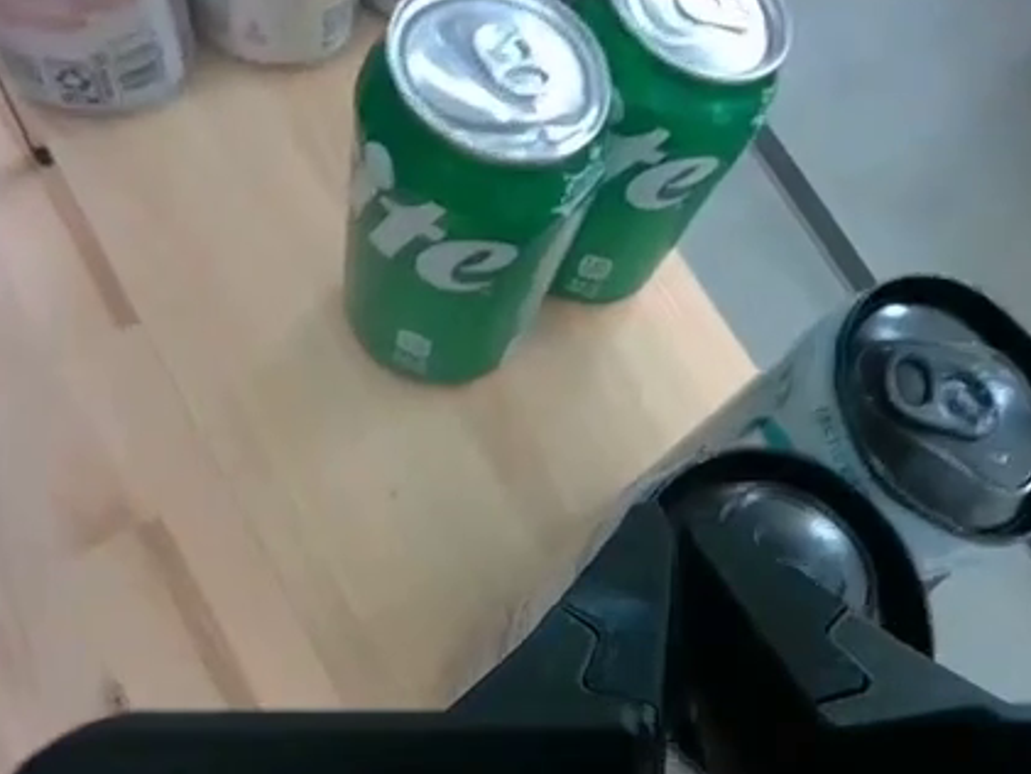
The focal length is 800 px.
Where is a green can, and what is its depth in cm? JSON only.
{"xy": [481, 96], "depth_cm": 18.0}
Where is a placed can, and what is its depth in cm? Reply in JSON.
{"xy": [917, 395], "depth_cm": 14.6}
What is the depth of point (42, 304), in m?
0.39
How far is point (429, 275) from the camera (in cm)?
21.4
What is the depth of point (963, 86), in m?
2.05
